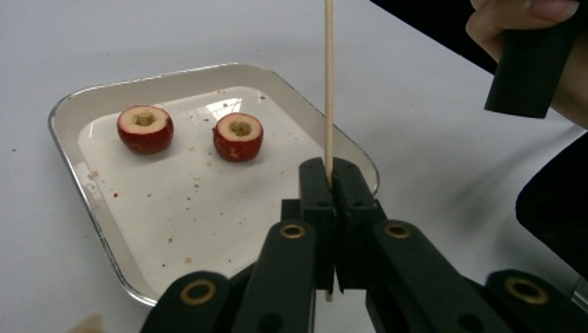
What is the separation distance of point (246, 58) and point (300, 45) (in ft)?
0.253

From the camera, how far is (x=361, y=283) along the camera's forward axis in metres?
0.076

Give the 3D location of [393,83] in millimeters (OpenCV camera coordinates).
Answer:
(105, -88, 319)

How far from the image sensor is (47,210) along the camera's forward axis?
0.143 m

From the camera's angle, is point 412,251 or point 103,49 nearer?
point 412,251

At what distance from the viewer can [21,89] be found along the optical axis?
0.191 meters

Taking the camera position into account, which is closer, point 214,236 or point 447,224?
point 214,236

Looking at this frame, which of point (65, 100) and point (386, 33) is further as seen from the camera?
point (386, 33)

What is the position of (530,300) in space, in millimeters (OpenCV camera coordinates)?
(41, 23, 52)

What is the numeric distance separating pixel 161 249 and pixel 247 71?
0.504ft

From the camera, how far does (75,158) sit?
0.514 ft

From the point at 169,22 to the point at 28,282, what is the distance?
10.11 inches

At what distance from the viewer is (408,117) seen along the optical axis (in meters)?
0.281

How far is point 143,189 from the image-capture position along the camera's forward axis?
0.523 ft

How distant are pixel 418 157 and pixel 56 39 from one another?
0.300m

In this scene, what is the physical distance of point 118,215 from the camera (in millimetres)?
146

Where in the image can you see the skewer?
[329,77]

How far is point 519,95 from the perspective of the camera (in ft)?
0.422
